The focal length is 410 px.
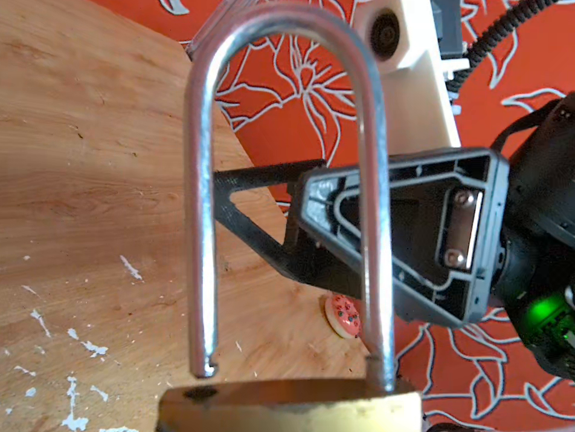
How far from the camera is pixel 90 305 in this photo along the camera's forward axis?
332 millimetres

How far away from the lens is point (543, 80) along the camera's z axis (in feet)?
2.042

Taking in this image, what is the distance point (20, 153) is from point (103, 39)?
29.4 cm

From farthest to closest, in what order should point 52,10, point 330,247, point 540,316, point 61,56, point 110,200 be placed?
1. point 52,10
2. point 61,56
3. point 110,200
4. point 540,316
5. point 330,247

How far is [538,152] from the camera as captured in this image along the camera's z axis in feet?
0.734

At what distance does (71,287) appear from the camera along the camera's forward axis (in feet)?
1.076

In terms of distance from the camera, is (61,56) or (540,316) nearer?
(540,316)

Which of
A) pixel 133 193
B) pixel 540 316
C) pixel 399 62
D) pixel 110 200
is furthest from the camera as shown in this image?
pixel 133 193

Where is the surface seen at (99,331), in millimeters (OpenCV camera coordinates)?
(-152, 88, 324)

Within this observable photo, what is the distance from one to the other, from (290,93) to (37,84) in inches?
18.25

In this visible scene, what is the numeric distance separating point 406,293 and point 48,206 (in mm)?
333

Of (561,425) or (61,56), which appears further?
(561,425)

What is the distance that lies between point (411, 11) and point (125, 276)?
312 mm

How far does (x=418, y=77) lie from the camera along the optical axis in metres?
0.202

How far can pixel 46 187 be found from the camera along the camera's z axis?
1.209 feet

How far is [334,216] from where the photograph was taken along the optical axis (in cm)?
13.4

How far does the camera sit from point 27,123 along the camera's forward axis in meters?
0.396

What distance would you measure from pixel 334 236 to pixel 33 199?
12.48 inches

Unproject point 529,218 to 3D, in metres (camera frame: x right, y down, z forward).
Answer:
(0.131, 0.002, 0.220)

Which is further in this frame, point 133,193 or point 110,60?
point 110,60

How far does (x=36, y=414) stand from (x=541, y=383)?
0.696 metres

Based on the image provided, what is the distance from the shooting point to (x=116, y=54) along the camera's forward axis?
60.0 centimetres

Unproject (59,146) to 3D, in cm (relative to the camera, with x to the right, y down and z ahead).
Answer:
(-22.6, -6.3, 40.9)
